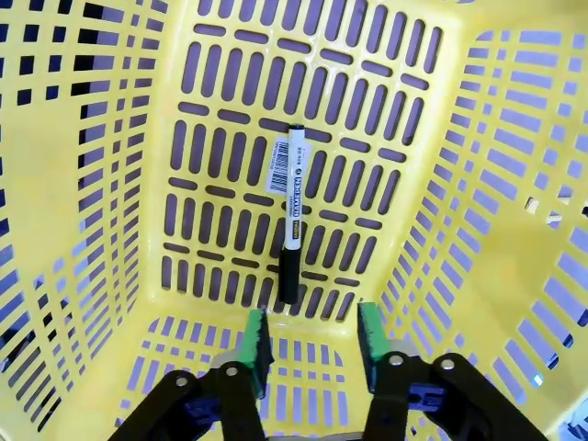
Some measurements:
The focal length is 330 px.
true distance pixel x=290, y=406 to pixel x=471, y=341: 13.8 cm.
closest to lens, pixel x=448, y=136 or pixel x=338, y=321: Pixel x=448, y=136.
depth reading for pixel x=290, y=406: 21.8 cm.
nearer to lens (pixel x=471, y=341 / pixel x=436, y=139): Pixel x=471, y=341.
distance between pixel x=441, y=150 and pixel x=338, y=321: 16.7 cm.
pixel x=441, y=150 distance to camera: 20.4 cm.
viewer distance to pixel x=286, y=249: 23.7 cm.
